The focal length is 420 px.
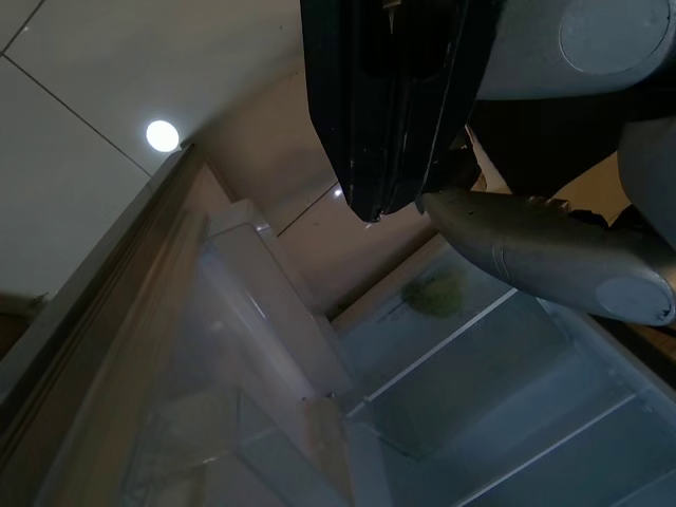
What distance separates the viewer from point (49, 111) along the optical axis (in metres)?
0.712

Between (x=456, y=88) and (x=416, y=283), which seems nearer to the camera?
(x=456, y=88)

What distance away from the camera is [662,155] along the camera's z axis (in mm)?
245

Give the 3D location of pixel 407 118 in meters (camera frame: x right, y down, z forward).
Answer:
(0.013, -0.025, 0.074)

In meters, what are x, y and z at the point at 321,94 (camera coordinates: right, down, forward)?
(-0.003, -0.029, 0.072)

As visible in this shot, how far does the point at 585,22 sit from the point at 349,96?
232 mm

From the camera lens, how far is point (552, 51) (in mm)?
242

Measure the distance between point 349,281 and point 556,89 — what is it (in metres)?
0.607

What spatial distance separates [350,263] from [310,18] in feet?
2.500

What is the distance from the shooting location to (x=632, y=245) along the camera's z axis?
0.986 feet

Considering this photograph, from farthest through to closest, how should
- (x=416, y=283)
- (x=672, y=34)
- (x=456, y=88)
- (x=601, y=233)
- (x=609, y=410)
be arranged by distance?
1. (x=416, y=283)
2. (x=609, y=410)
3. (x=601, y=233)
4. (x=672, y=34)
5. (x=456, y=88)

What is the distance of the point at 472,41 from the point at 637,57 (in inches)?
9.03

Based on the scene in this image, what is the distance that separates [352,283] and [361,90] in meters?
0.769

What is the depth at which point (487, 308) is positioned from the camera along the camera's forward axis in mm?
683

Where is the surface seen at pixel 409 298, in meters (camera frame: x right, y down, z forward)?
(0.133, 0.070, 0.765)

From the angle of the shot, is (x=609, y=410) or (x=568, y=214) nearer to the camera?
(x=568, y=214)

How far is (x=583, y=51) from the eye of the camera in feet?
0.772

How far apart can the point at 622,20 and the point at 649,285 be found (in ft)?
0.569

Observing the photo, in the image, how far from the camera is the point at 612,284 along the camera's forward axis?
1.010ft

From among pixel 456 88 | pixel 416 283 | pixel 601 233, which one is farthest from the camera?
pixel 416 283

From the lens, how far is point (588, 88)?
0.248 metres

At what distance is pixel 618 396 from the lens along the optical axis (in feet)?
1.731

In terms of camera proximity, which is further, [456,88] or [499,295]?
[499,295]
